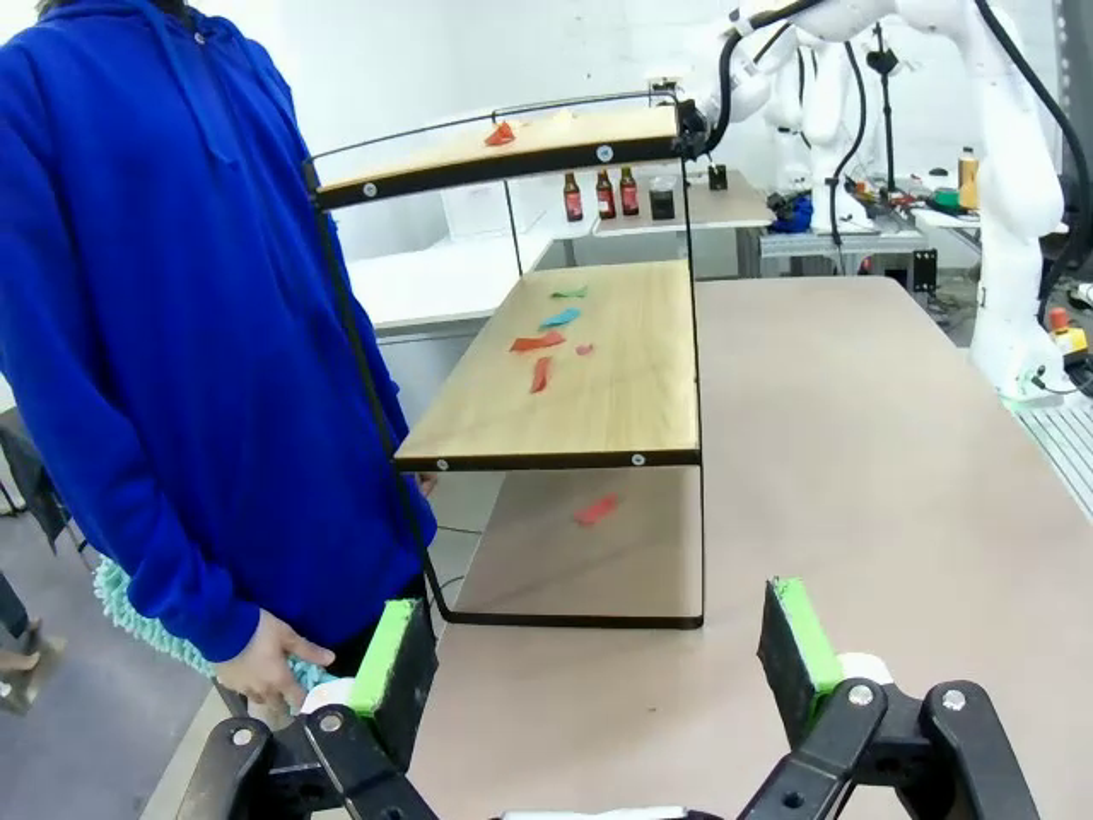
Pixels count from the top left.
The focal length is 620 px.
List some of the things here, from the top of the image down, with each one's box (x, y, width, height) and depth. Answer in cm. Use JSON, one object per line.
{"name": "black cup", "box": [649, 190, 26, 30], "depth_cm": 205.7}
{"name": "red paper scrap", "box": [511, 331, 54, 21], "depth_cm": 53.1}
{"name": "red paper scrap", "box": [531, 357, 21, 36], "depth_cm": 48.2}
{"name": "red paper scrap", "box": [574, 494, 44, 32], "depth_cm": 57.9}

